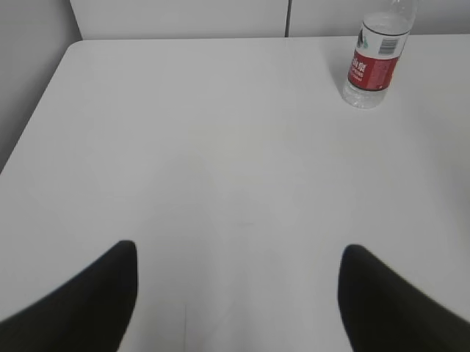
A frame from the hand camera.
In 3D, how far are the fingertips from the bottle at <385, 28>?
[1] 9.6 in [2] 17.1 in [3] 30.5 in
2
